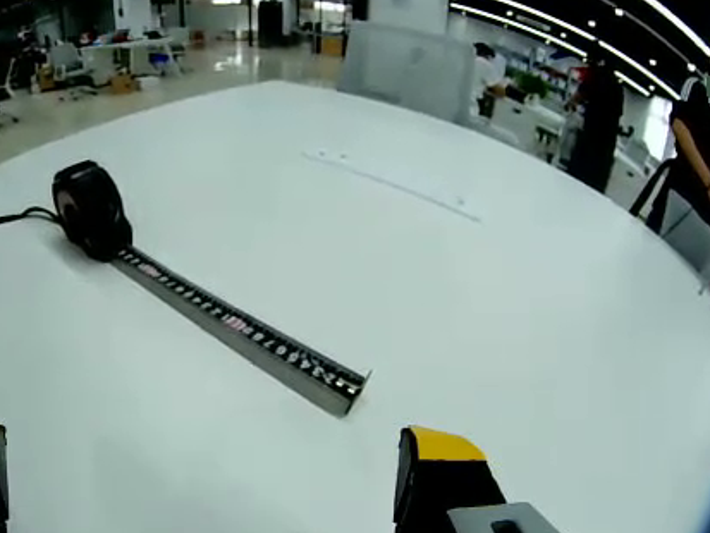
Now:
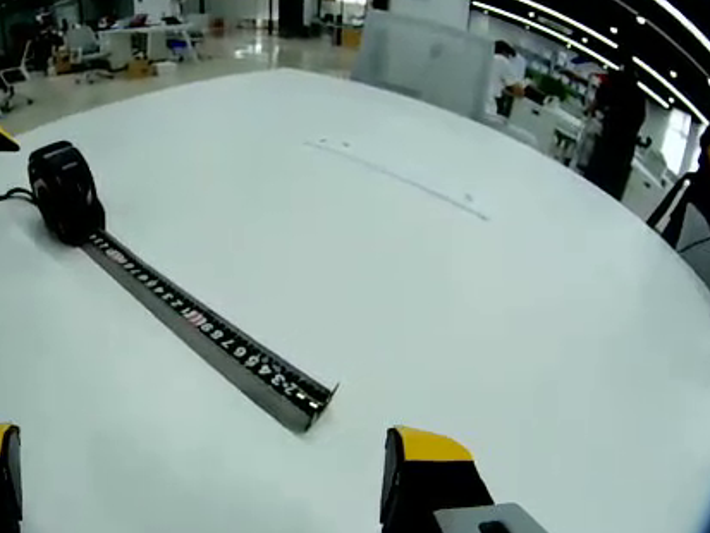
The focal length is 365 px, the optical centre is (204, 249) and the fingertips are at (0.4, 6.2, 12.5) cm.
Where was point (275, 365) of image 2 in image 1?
[314, 359]
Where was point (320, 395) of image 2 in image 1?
[356, 382]
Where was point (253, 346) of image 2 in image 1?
[292, 344]
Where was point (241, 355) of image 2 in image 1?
[283, 352]
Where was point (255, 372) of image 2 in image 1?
[297, 366]
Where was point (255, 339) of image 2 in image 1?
[293, 338]
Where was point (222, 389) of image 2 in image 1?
[264, 385]
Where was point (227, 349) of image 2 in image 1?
[270, 349]
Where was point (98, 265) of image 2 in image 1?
[131, 279]
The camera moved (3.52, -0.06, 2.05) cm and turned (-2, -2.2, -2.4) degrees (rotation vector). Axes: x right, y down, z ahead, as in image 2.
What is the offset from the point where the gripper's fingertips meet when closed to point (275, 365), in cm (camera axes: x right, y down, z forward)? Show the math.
In image 1: (314, 359)
Lens distortion: too large to triangulate
Depth: about 20.4 cm
Right of the camera: about 4.2 cm
Down from the camera: about 6.8 cm
Offset = (right, down, depth) - fingertips = (4.2, 6.8, 20.4) - (0.4, 6.2, 12.5) = (3.8, 0.6, 7.9) cm
Between the fingers? no
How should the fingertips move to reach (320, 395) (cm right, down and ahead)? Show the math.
In image 1: (356, 382)
Lens distortion: too large to triangulate
Depth: about 18.3 cm
Right of the camera: about 6.4 cm
Down from the camera: about 8.1 cm
Offset = (right, down, depth) - fingertips = (6.4, 8.1, 18.3) - (0.4, 6.2, 12.5) = (6.0, 1.9, 5.8) cm
Between the fingers? no
